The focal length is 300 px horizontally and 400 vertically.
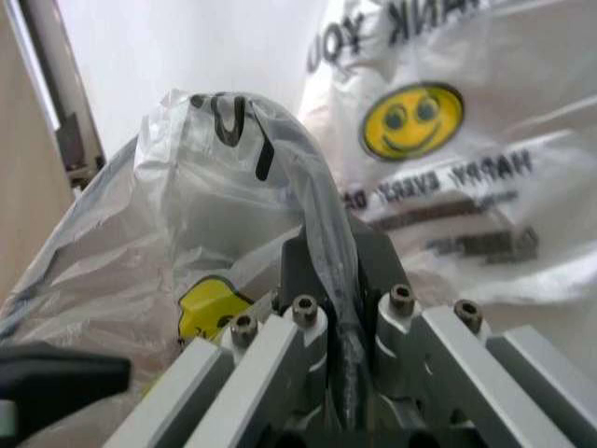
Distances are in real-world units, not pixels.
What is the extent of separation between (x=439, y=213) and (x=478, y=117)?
3.37 inches

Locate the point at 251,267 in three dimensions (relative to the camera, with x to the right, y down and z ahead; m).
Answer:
(-0.023, 0.017, 0.161)

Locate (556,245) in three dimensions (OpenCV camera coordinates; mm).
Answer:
(270, 15, 310)

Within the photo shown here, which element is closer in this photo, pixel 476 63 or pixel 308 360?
pixel 308 360

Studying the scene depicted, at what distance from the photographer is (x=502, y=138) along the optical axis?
1.039 ft

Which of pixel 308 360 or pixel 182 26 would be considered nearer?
pixel 308 360

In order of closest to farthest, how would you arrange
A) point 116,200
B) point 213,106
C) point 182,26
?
point 213,106
point 116,200
point 182,26

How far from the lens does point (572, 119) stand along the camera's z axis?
11.09 inches

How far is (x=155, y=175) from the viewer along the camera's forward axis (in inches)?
6.66

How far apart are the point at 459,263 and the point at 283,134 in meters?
0.30

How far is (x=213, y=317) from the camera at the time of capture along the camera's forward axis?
0.16 meters

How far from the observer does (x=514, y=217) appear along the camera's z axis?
1.055 ft

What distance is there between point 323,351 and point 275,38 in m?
0.43

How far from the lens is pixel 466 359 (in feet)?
0.22

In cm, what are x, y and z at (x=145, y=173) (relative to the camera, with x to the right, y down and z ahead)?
(-8.5, -2.2, 17.3)

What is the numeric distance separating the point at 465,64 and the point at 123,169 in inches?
12.92

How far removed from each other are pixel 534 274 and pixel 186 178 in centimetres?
35.9

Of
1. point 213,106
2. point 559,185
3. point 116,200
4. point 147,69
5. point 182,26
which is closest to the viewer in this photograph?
point 213,106

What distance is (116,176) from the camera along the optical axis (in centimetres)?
18.7

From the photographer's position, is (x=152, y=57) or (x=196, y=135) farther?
(x=152, y=57)

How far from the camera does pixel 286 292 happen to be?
0.322 feet

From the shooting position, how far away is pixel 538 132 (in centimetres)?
29.8

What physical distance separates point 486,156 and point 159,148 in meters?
0.33
